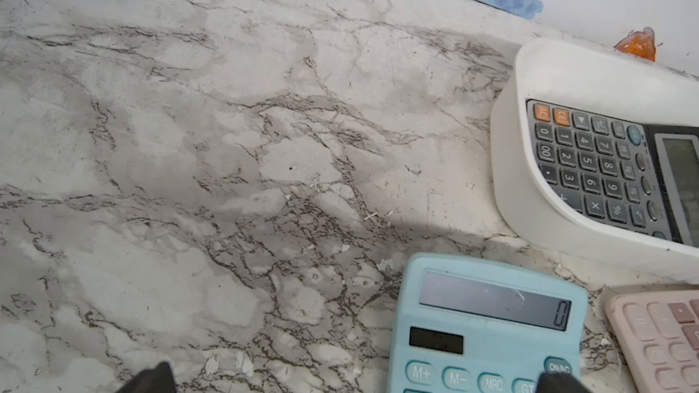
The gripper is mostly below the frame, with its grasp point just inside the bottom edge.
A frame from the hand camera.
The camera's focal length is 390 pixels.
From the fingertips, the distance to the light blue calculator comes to 166 mm.
